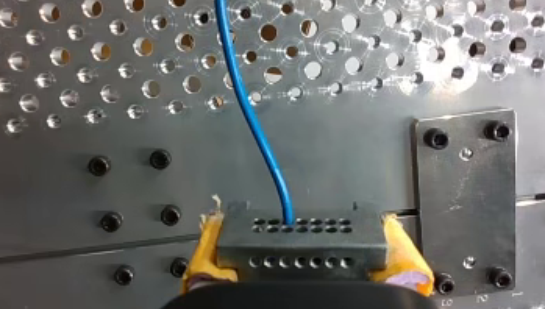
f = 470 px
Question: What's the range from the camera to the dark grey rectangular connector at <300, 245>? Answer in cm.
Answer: Around 10.8 cm

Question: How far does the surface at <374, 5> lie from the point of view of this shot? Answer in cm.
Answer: Around 22.5 cm

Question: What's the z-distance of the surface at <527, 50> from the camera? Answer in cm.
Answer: Around 22.8 cm

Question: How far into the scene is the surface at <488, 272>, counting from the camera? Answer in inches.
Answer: Around 9.8 in

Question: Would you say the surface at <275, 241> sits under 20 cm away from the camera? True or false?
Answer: True

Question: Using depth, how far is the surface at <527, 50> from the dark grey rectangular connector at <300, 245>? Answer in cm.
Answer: Around 18.4 cm

